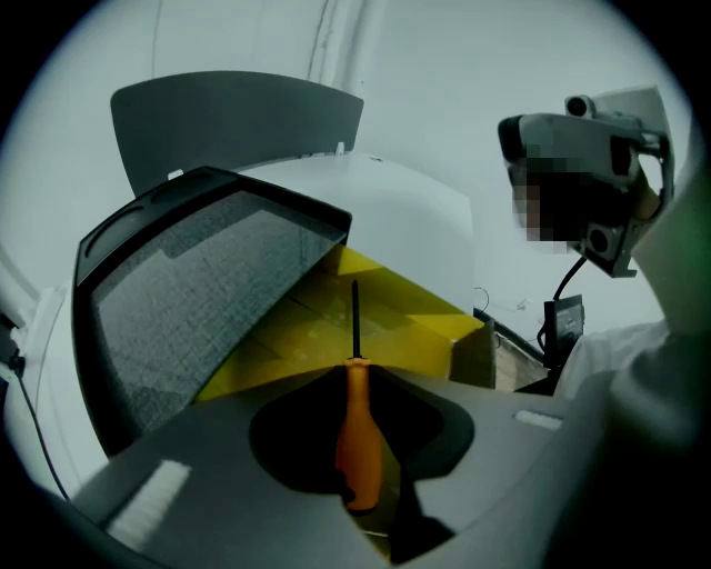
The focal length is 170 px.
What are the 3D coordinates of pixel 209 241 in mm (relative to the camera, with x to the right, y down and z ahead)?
(-114, -32, 104)

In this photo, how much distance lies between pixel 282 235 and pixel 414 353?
154 millimetres

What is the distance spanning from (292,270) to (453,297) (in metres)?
0.201

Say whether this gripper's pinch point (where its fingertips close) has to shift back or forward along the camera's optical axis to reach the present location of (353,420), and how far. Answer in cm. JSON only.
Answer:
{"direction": "back", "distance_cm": 1.8}

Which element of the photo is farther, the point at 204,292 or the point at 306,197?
the point at 306,197

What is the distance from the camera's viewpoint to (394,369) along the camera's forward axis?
0.325 feet

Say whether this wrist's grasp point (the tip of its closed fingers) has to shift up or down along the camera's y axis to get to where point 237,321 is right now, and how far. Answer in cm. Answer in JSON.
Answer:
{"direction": "up", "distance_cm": 3.3}

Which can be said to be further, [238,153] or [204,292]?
[238,153]

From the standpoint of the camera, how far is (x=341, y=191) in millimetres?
346

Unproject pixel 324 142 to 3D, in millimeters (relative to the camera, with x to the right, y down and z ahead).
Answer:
(-117, -532, 522)

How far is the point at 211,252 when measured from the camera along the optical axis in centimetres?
9.8

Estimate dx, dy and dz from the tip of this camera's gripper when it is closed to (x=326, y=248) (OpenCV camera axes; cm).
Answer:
(-3.0, -8.0, 1.5)

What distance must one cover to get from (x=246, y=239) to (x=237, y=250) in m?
0.013

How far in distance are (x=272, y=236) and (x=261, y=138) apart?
446mm

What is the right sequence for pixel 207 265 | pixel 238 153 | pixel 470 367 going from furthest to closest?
1. pixel 238 153
2. pixel 470 367
3. pixel 207 265

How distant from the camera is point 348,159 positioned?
1.914 feet

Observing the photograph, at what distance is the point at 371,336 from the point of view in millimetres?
147

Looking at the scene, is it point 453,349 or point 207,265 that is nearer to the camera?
point 207,265

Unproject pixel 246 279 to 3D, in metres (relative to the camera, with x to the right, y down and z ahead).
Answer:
(-0.067, -0.002, 0.092)

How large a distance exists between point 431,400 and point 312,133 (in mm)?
705

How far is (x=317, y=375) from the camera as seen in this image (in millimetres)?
85

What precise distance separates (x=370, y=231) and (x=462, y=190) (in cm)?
78.2

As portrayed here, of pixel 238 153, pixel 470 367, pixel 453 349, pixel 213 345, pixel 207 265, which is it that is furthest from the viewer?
pixel 238 153

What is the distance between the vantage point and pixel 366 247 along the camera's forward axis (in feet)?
0.763

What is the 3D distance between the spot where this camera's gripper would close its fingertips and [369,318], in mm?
52

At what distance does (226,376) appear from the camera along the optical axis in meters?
0.100

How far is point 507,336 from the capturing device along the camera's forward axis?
111.0 cm
